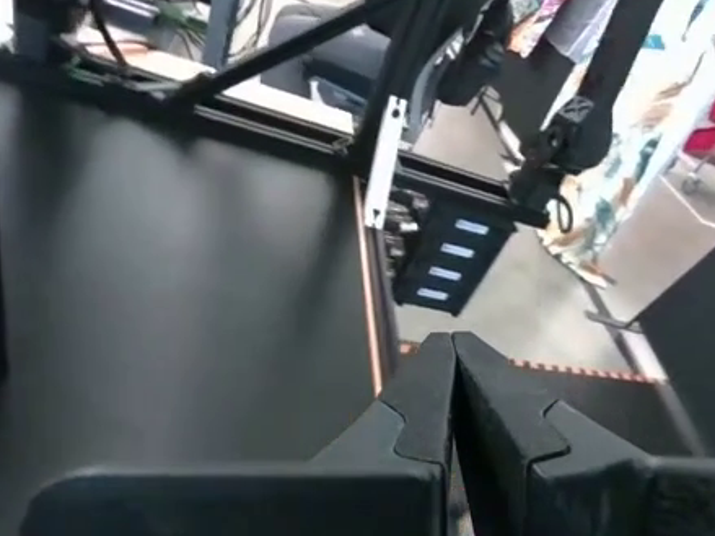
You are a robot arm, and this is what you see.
What distance is pixel (359, 93) from the camera at?
A: 4.06 m
B: 1.98 m
B: 1.98 m
distance from pixel (163, 210) to pixel (592, 401)?
A: 0.69 m
B: 1.08 m
C: 1.69 m
C: 1.69 m
Need to know the nearer one: pixel (137, 316) or pixel (650, 119).
A: pixel (650, 119)
B: pixel (137, 316)
B: pixel (137, 316)
Which is farther away in this picture, pixel (570, 75) or pixel (160, 98)?
A: pixel (570, 75)
B: pixel (160, 98)
A: pixel (570, 75)
Estimate the distance that separates pixel (570, 75) and pixel (650, 119).
A: 1.89 m
B: 4.04 m
C: 0.88 m
C: 0.88 m
Estimate the true distance between pixel (359, 93) and pixel (160, 98).
A: 2.44 m
B: 1.48 m
B: 1.48 m
What's the depth of pixel (592, 401) in this frame?
A: 1.76 m
B: 0.80 m
A: 1.76 m
Find the distance between pixel (163, 210) and the camera.
A: 0.49 m
B: 0.25 m
C: 0.13 m
A: 0.49 m
